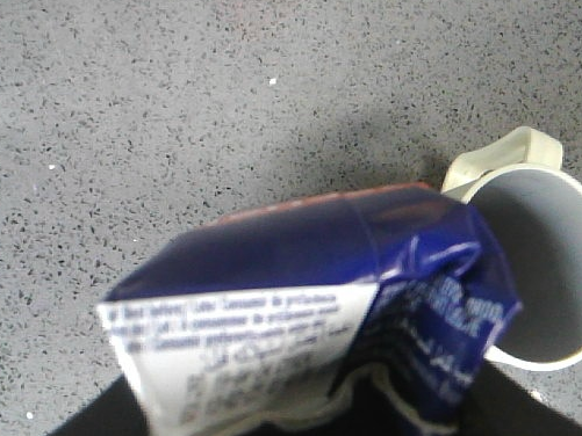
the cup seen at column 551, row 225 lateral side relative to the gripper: Right
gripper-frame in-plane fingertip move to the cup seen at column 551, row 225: 0.110 meters right, 0.032 meters down
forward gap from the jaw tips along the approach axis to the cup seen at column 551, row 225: 0.146 meters
